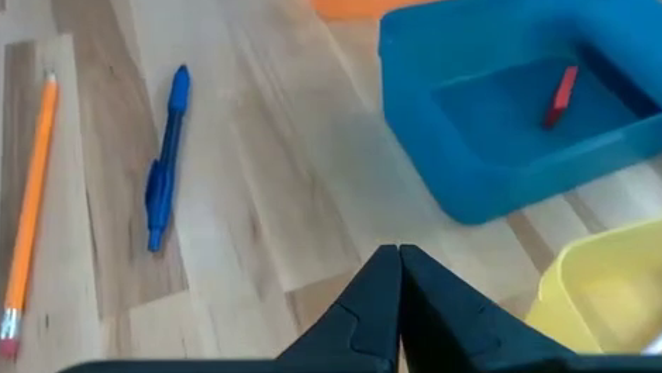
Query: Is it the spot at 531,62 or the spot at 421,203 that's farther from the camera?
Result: the spot at 531,62
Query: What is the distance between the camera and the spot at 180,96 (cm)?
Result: approx. 30.3 cm
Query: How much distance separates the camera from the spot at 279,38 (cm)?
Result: approx. 35.1 cm
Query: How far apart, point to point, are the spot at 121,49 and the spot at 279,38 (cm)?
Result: approx. 11.4 cm
